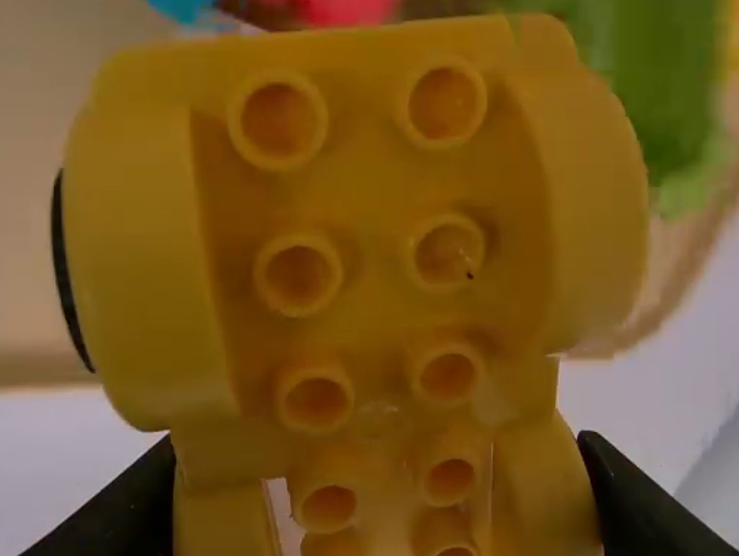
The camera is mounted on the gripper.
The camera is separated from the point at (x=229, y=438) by 0.071 meters.
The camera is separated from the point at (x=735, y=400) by 0.361 meters.
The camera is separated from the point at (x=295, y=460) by 0.075 meters.
